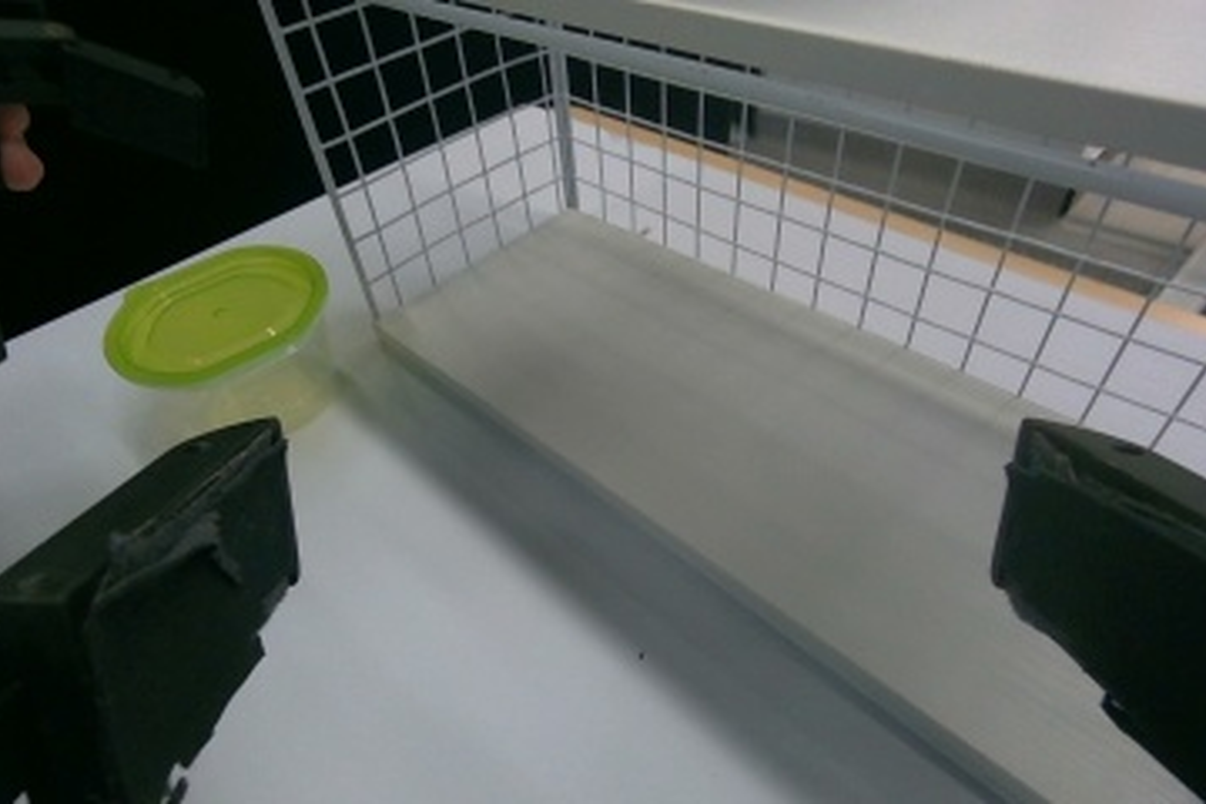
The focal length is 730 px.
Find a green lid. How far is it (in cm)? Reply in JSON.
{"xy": [219, 319], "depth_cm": 34.2}
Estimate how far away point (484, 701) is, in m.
0.26
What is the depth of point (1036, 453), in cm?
8.1
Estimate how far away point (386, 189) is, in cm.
54.4
